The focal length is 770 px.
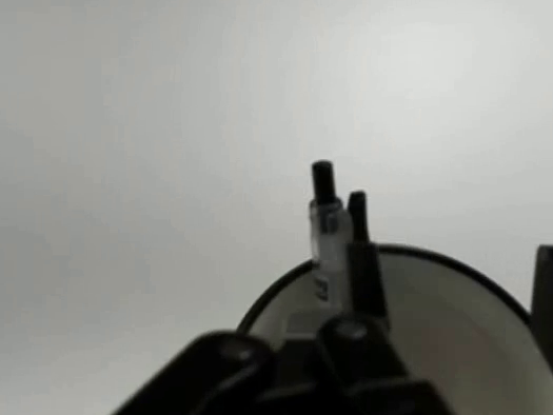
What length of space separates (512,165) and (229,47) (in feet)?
0.436

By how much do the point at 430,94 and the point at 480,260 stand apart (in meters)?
0.080

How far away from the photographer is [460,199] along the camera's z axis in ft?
1.050

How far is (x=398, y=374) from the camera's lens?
10.7 centimetres

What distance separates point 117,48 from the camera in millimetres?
320

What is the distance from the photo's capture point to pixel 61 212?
28.4 cm

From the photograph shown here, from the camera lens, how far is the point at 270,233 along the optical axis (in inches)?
11.69

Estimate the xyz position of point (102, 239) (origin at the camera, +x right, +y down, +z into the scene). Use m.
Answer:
(-0.062, 0.012, 0.283)

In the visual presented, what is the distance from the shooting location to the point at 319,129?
32.2 cm

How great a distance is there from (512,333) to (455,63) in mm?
174

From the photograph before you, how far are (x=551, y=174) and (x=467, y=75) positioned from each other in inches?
2.33

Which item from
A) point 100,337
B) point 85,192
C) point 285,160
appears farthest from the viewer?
point 285,160

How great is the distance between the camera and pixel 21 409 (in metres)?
0.253

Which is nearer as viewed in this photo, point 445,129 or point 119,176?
point 119,176

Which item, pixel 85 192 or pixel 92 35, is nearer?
pixel 85 192

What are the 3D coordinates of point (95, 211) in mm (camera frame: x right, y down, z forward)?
(-66, 1, 287)

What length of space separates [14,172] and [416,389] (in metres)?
0.221

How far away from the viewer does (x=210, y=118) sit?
314 mm

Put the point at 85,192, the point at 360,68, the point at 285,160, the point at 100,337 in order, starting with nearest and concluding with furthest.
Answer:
the point at 100,337, the point at 85,192, the point at 285,160, the point at 360,68

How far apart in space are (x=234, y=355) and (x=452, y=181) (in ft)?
0.733

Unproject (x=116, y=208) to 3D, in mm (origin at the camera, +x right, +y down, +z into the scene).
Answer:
(-59, 0, 289)

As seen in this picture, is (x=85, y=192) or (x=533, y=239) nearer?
(x=85, y=192)

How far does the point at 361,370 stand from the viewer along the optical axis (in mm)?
112
